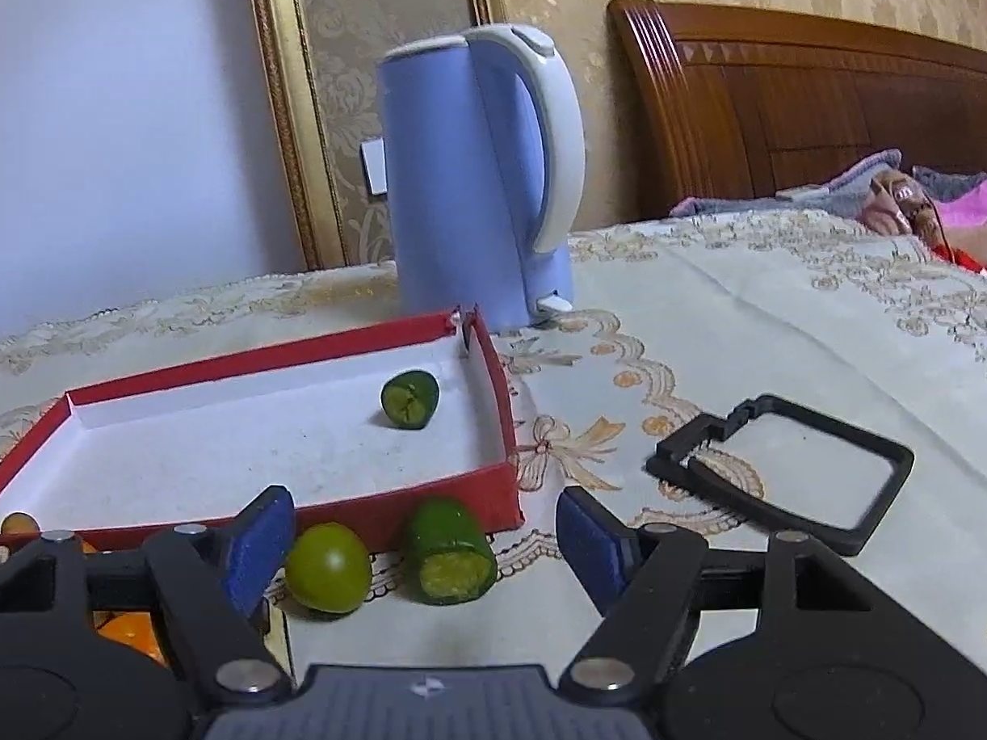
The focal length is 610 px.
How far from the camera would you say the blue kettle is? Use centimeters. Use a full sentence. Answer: The photo places the blue kettle at a depth of 42.1 centimeters.
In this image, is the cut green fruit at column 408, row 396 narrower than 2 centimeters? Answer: no
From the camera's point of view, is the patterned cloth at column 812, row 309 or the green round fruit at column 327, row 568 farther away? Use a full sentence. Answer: When the green round fruit at column 327, row 568 and the patterned cloth at column 812, row 309 are compared by camera distance, the farther is the patterned cloth.
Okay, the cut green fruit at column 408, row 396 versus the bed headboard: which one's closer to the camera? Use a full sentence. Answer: Comparing how far the cut green fruit at column 408, row 396 and the bed headboard are from the camera, the nearer is the cut green fruit.
